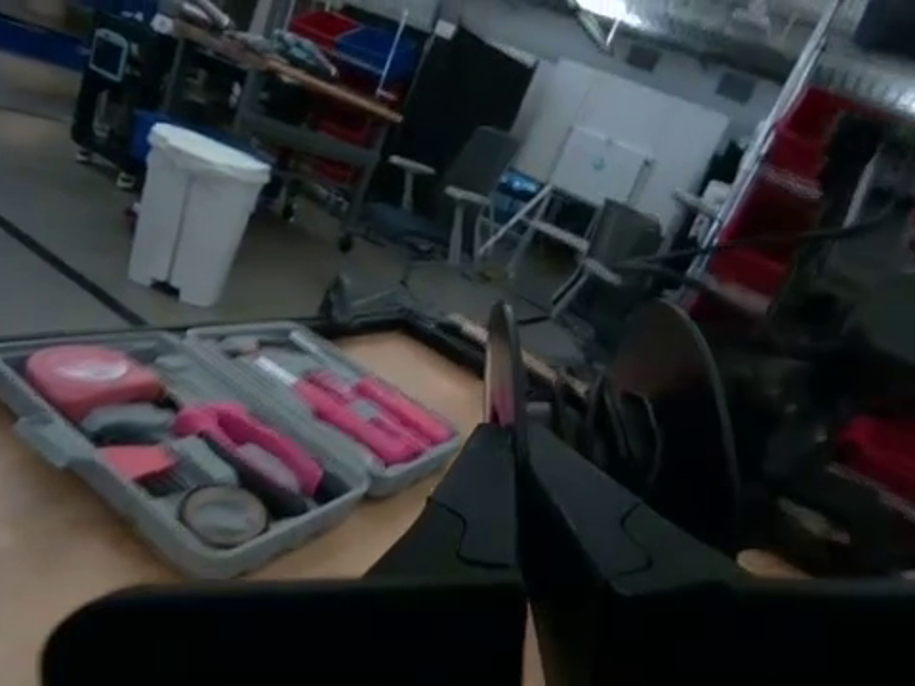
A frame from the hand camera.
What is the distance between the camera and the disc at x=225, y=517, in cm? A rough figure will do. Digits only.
30
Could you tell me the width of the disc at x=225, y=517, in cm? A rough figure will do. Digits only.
4
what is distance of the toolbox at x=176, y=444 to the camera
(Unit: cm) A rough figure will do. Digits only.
34
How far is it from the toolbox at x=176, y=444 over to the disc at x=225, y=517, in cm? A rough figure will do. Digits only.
6
